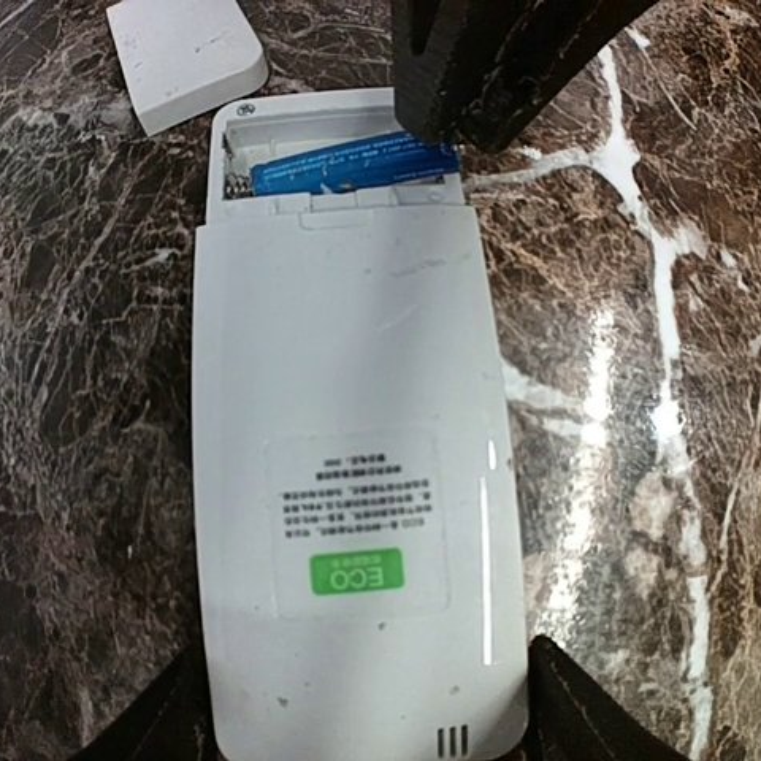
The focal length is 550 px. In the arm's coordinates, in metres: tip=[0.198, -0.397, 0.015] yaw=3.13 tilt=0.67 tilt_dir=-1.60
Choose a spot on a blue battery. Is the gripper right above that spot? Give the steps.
Blue battery: pixel (373, 162)
Where the gripper would land: (370, 670)
Offset right in the image: about 0.003 m
Offset up in the image: about 0.095 m
Image right, in the arm's axes = (cos(yaw), sin(yaw)) = (cos(3.13), sin(3.13)) = (-1.000, 0.012)
Image up, in the arm's axes = (-sin(yaw), cos(yaw)) = (-0.012, -1.000)
Move = offset right * image right + offset up * image up = 0.003 * (-1.000, 0.012) + 0.095 * (-0.012, -1.000) = (-0.004, -0.095) m
Goal = tip + move = (0.198, -0.397) + (-0.004, -0.095) = (0.194, -0.492) m
Length of the move = sqrt((-0.004)^2 + (-0.095)^2) = 0.095 m
Lined up (within 0.02 m)? 0.095 >= 0.02, so no
